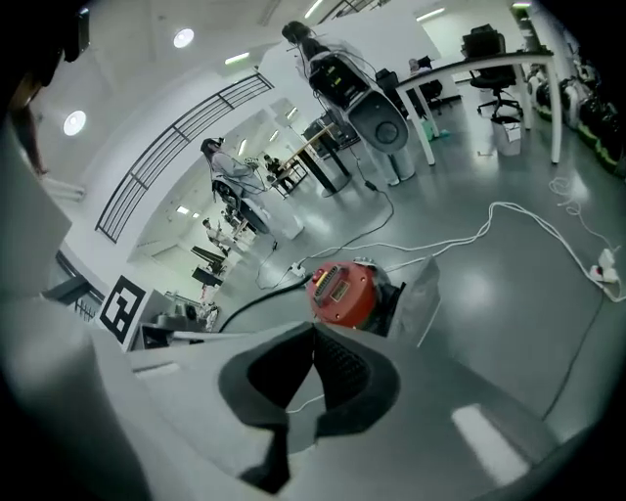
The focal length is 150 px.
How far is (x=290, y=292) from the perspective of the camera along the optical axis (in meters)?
1.30

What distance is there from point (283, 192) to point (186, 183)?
2.72 meters

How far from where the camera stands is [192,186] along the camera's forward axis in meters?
3.42

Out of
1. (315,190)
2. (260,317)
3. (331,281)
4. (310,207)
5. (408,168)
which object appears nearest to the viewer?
(331,281)

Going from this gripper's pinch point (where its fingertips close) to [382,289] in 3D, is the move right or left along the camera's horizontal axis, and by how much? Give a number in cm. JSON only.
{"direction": "right", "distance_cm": 19.2}

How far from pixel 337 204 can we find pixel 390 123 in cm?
104.3

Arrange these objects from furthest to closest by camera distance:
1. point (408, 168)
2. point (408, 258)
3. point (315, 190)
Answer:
point (315, 190)
point (408, 168)
point (408, 258)

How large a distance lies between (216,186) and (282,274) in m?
1.25

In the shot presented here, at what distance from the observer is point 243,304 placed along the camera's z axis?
73.03 inches

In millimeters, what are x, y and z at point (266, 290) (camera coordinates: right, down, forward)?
(-554, 461, 1641)

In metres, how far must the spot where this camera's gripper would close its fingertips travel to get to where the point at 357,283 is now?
0.31

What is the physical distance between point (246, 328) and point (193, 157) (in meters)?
3.86

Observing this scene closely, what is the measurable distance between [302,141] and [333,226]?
10.986 feet

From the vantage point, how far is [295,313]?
1.10m

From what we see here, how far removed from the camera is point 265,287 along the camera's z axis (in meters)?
1.69

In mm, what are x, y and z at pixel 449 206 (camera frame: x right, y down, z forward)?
(862, -278, 726)

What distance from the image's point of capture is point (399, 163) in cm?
107.3

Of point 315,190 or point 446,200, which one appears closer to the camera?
point 446,200

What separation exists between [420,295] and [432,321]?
0.37 meters

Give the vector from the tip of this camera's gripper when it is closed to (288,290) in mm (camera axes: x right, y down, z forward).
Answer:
(-236, 316, 1229)

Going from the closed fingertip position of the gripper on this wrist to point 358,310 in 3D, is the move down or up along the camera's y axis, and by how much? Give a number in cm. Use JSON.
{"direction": "down", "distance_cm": 10.3}

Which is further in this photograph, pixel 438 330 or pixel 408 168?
pixel 408 168

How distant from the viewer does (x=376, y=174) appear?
1556 mm

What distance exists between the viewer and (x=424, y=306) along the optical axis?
0.32 meters

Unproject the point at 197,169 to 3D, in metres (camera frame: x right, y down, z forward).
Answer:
(-3.034, -2.095, 2.950)

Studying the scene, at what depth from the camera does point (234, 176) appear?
139.8 cm
